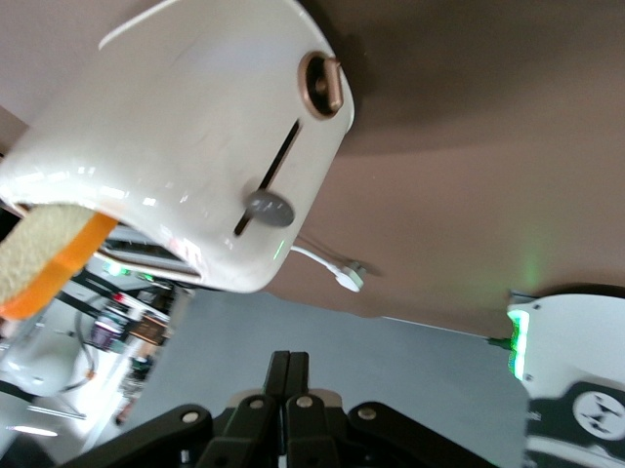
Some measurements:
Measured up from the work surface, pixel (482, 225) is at 0.0 centimetres.
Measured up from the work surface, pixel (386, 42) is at 0.0 centimetres.
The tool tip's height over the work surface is 19.6 centimetres.
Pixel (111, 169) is 15.3 centimetres above the work surface.
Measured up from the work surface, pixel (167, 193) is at 15.2 centimetres.
